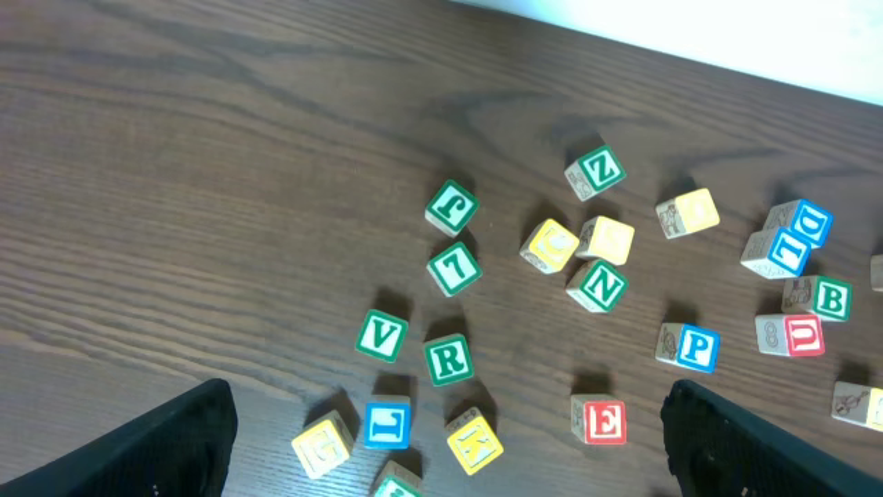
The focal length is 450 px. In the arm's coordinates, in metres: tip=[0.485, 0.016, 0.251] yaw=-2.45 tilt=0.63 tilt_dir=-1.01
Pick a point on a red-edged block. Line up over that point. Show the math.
Red-edged block: at (802, 325)
Going straight down, the gripper lands at: (411, 347)
Offset right in the picture ≈ 0.299 m
Offset up in the picture ≈ 0.020 m
Picture right, in the arm's axes = (cos(yaw), sin(yaw)) = (cos(-2.45), sin(-2.45)) = (-0.770, -0.638)
Picture up, in the arm's axes = (-sin(yaw), cos(yaw)) = (0.638, -0.770)
Move = offset right × picture right + offset up × picture up = 0.299 × (-0.770, -0.638) + 0.020 × (0.638, -0.770) = (-0.217, -0.206) m
New position = tip + move = (0.485, 0.016) + (-0.217, -0.206) = (0.268, -0.190) m
Length of the move = √((-0.217)² + (-0.206)²) = 0.299 m
Already lined up (within 0.02 m)? 0.299 ≥ 0.02, so no
